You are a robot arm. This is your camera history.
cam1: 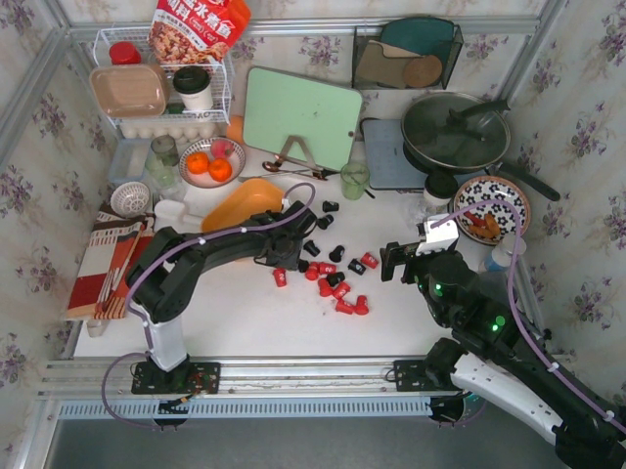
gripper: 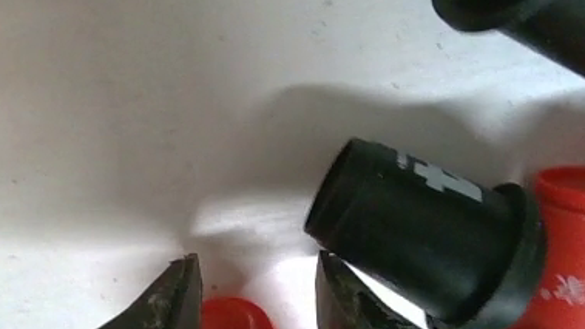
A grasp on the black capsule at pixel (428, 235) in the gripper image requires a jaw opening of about 28 mm.
